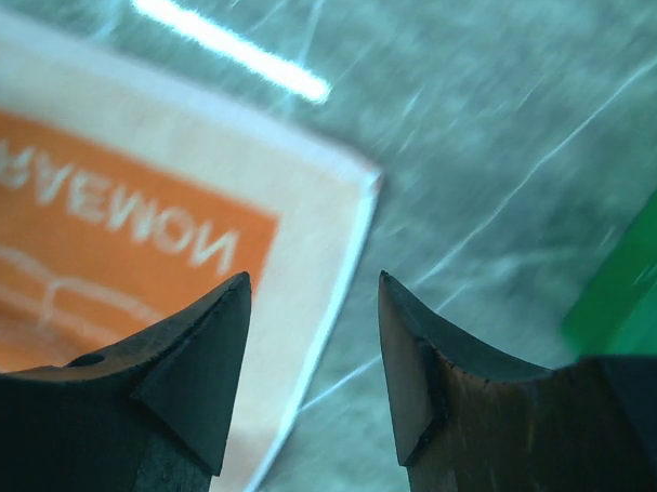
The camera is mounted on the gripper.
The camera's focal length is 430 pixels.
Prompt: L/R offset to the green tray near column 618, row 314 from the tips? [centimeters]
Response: Right by 13.8 cm.

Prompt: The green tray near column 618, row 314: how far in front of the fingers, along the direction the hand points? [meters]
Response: 0.014 m.

